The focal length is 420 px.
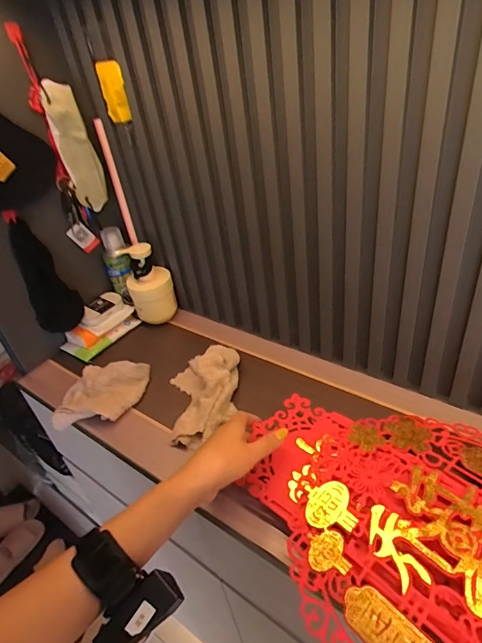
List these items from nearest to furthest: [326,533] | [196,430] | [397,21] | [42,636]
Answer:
[42,636] → [397,21] → [326,533] → [196,430]

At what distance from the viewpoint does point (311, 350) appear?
65.1cm

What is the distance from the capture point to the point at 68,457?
2.783ft

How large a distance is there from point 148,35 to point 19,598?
1.941ft

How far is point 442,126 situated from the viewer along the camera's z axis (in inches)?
15.11

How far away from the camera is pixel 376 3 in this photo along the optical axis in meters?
0.362

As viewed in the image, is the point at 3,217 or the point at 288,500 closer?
the point at 288,500

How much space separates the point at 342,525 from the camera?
0.412 metres

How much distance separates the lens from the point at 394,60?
0.377 meters

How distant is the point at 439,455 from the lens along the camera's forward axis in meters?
0.465

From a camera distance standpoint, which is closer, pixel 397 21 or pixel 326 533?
pixel 397 21

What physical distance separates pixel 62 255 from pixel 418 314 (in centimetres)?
54.3

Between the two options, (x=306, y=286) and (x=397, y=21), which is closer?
(x=397, y=21)

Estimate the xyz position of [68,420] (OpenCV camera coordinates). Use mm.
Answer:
(-247, 142, 603)

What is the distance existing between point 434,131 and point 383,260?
14.6 cm

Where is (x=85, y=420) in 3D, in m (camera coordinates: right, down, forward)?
(-0.223, 0.141, 0.602)

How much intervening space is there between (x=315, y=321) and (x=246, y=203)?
0.637ft

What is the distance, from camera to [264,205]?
55.4 centimetres

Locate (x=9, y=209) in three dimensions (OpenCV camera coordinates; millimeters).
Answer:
(-327, -159, 595)

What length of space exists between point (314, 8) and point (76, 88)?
0.386 metres

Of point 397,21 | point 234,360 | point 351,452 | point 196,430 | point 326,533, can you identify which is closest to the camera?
point 397,21

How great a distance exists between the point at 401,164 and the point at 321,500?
350mm

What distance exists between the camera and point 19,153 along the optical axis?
58.9 cm
